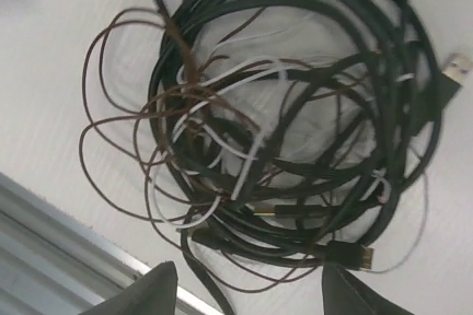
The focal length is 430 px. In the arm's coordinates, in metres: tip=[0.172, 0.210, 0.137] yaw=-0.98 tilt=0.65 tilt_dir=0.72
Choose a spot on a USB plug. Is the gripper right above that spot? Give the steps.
USB plug: at (458, 68)
Going straight down, the gripper lands at: (273, 204)
Error right in the picture ≈ 0.107 m
Error up in the picture ≈ 0.079 m
Picture right, in the arm's axes = (cos(yaw), sin(yaw)) = (cos(-0.98), sin(-0.98)) = (0.557, -0.830)
Picture up, in the arm's axes = (-sin(yaw), cos(yaw)) = (0.830, 0.557)
Move = error right × picture right + error up × picture up = 0.107 × (0.557, -0.830) + 0.079 × (0.830, 0.557) = (0.125, -0.045) m
New position = tip + move = (0.172, 0.210) + (0.125, -0.045) = (0.297, 0.165) m
Distance to move = √(0.125² + (-0.045)²) = 0.133 m
Lined up (within 0.02 m)? 0.133 ≥ 0.02, so no
